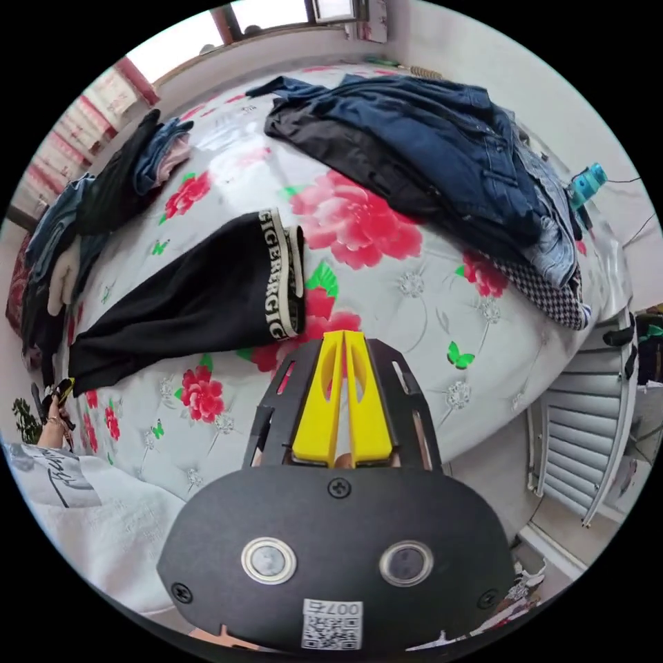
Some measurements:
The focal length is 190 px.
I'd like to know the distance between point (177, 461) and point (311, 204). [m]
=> Straight line: 0.518 m.
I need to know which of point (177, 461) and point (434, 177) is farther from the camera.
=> I'd go with point (177, 461).
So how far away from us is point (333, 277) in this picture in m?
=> 0.264 m, roughly.
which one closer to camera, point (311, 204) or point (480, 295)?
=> Point (480, 295), by the look of it.
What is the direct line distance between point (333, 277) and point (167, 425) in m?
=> 0.390 m or so.
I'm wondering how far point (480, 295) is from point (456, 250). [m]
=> The distance is about 0.081 m.
